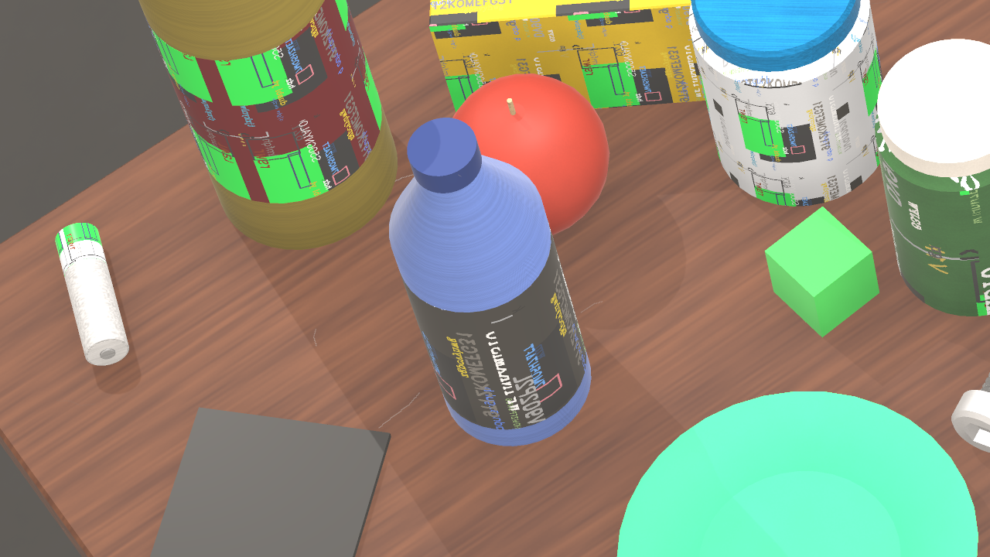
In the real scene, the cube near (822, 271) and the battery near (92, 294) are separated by 0.35 m, point to point.
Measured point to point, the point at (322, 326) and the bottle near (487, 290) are 0.18 m apart.
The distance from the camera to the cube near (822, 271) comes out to 1.98 m.
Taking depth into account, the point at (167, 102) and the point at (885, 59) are 0.65 m apart.
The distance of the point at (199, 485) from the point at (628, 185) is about 0.25 m.
